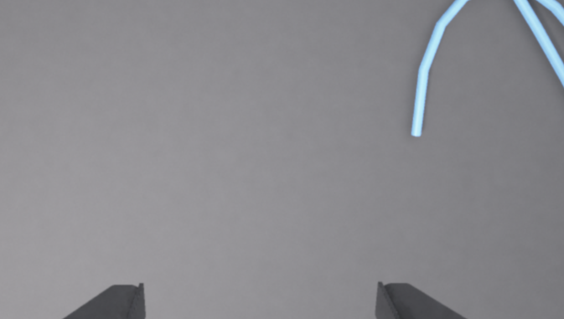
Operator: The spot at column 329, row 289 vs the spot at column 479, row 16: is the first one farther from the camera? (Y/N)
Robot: Y.
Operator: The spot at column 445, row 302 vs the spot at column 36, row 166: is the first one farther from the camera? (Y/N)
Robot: Y.
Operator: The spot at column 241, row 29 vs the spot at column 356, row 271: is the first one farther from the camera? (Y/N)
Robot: N.
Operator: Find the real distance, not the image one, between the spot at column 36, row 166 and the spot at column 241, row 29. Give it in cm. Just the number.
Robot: 10.4
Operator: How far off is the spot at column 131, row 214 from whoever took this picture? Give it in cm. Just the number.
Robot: 21.3
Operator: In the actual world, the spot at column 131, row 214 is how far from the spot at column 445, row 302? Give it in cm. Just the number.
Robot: 15.4
